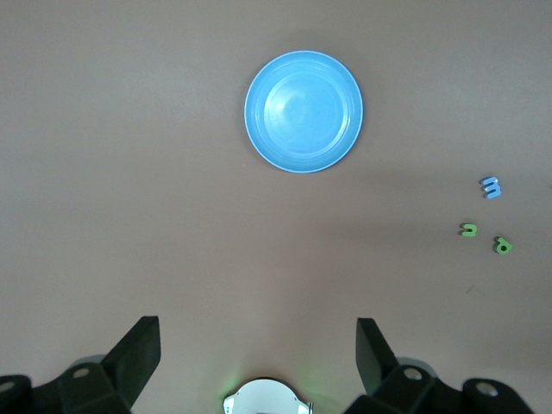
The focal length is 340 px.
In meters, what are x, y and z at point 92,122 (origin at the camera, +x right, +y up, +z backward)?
(-0.344, 0.164, -0.613)

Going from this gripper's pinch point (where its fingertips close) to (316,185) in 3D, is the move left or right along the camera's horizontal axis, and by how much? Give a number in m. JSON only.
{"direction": "right", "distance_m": 0.081}

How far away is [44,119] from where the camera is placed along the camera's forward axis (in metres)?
0.617

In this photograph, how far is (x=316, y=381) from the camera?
72.3cm

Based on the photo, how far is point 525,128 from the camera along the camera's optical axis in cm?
57.2

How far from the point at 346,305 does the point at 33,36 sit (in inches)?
29.90

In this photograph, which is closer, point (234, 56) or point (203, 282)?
point (234, 56)

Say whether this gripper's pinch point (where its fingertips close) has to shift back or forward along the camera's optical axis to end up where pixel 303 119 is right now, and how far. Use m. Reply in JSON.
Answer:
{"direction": "forward", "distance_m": 0.421}

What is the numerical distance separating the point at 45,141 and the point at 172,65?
0.287 meters

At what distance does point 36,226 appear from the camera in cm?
67.1

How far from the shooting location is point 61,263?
27.12 inches

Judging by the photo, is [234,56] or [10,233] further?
[10,233]

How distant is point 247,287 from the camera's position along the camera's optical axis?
677 mm

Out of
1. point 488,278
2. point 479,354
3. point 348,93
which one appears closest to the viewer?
point 348,93

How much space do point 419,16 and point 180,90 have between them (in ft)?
1.378

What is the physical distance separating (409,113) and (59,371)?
920 mm

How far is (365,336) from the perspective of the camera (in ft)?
0.439

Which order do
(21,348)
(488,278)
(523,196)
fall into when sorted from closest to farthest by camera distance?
1. (523,196)
2. (488,278)
3. (21,348)

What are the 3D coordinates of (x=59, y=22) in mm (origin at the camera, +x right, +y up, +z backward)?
(-379, 326, -575)

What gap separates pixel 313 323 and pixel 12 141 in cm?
68.7

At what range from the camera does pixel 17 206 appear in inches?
26.10

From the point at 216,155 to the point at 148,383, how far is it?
54.0cm

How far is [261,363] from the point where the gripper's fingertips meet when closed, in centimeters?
61.7

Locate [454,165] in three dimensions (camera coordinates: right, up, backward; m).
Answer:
(0.313, 0.081, -0.594)

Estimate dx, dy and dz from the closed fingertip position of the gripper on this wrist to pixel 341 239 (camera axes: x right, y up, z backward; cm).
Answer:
(12.9, 0.7, -47.6)

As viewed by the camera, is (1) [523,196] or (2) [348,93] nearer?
(2) [348,93]

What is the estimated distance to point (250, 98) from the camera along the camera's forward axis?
57.0cm
